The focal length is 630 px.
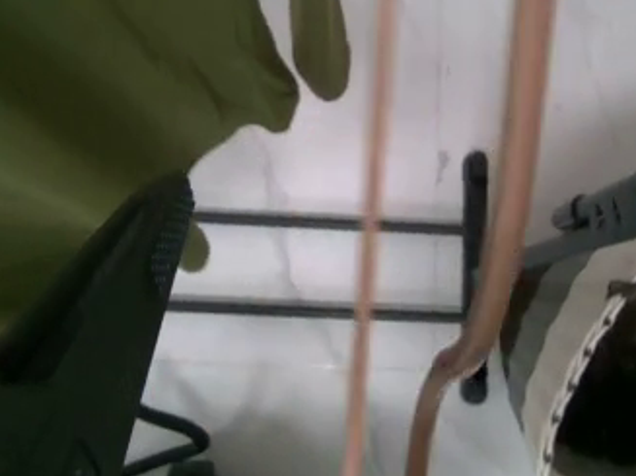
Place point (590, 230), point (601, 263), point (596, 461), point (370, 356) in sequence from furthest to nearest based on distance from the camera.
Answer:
point (370, 356)
point (596, 461)
point (601, 263)
point (590, 230)

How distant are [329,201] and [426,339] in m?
0.281

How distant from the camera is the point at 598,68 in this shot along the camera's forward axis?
1.052 metres

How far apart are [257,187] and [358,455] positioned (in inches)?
18.37

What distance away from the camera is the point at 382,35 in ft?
3.544

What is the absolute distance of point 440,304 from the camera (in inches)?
40.95

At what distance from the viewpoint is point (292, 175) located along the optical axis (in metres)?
1.064

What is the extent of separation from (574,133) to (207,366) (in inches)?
28.81

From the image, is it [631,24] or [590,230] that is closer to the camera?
[590,230]

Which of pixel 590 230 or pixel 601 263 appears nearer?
pixel 590 230

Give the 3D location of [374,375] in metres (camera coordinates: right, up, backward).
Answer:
(0.096, -0.224, -1.038)

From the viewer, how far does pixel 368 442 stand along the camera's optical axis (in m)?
1.024

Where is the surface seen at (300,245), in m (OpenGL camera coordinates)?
(-0.025, -0.010, -1.054)

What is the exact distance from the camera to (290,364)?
104.4 cm

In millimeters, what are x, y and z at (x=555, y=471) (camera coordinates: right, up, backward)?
(271, -265, -700)

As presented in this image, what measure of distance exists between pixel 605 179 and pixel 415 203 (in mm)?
328

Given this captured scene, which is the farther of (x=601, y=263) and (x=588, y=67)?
(x=588, y=67)

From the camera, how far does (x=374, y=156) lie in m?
1.059

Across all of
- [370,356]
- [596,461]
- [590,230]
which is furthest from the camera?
[370,356]

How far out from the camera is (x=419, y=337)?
104.2 centimetres

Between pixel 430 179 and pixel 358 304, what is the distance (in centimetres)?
24.2

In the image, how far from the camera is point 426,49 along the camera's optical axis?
1.073 meters

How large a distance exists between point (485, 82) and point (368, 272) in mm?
390
